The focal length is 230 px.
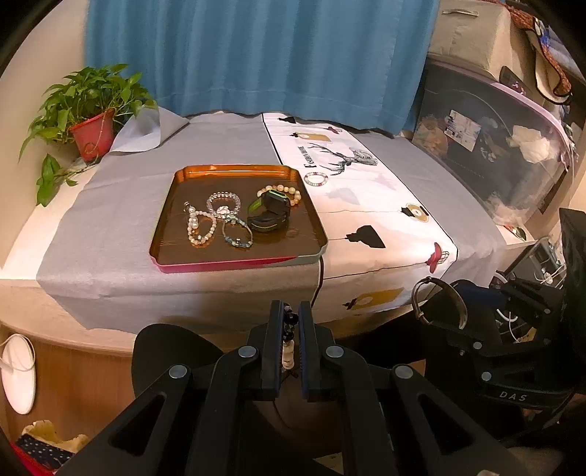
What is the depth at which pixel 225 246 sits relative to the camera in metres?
0.313

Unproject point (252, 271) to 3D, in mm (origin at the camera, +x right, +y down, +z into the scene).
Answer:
(-52, 43, 290)

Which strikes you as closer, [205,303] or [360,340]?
[205,303]

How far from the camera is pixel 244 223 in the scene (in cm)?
34.5

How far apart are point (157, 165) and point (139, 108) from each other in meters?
0.206

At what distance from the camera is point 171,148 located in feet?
1.701

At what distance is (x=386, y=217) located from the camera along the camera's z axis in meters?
0.420

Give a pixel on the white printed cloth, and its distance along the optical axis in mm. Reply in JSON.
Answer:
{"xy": [384, 220], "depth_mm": 412}

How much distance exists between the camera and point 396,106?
0.745m

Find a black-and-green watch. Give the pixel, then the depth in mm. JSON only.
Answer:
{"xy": [269, 214], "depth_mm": 349}

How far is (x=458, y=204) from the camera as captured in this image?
0.546 m

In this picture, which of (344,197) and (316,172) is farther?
(316,172)

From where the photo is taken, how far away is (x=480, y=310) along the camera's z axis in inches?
5.66

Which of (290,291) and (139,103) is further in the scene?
(139,103)

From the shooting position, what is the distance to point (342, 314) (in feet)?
1.408

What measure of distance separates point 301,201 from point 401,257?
20.5 cm

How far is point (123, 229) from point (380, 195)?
20.32 inches

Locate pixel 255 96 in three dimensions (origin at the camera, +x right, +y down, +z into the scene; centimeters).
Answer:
(-12.9, -49.1, 66.8)

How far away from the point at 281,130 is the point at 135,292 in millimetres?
628

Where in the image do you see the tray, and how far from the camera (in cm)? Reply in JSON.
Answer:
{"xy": [166, 223], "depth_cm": 32.5}
